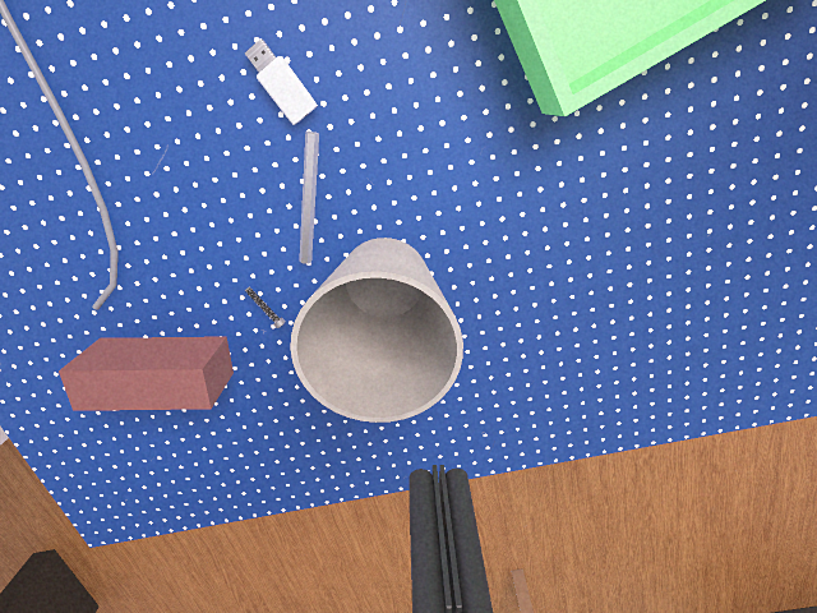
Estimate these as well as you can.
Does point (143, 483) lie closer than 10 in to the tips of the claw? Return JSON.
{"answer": false}
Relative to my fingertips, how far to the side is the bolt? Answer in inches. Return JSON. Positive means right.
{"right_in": -3.9}
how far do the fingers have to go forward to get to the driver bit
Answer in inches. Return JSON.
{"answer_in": 7.3}
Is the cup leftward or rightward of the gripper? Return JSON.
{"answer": "left"}
